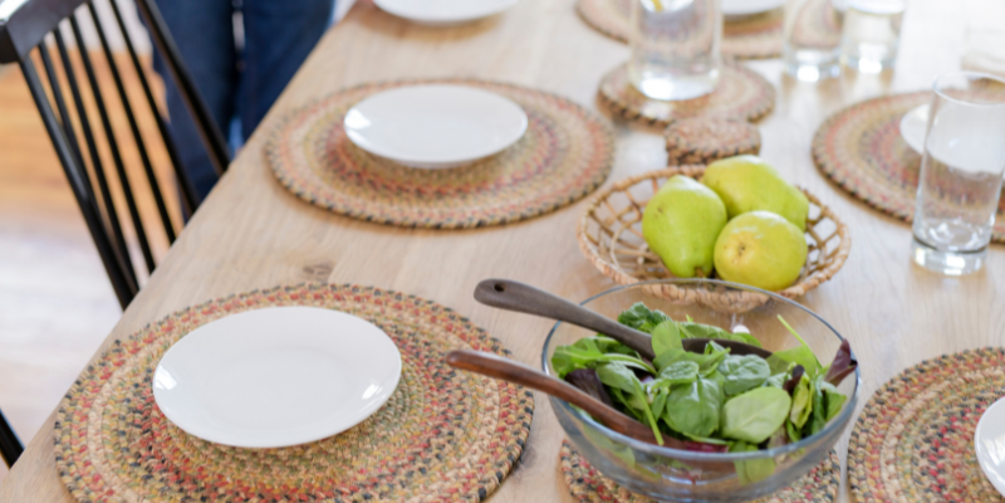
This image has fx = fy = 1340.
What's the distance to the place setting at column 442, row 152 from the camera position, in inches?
roughly 57.7 in
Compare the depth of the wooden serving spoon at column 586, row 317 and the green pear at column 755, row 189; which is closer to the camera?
the wooden serving spoon
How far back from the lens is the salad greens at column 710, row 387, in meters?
roughly 0.966 m
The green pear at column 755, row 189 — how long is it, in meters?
roughly 0.105 m
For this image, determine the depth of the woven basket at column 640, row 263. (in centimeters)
roughly 129.0 cm
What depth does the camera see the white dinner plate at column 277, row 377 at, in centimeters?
roughly 112.2 cm
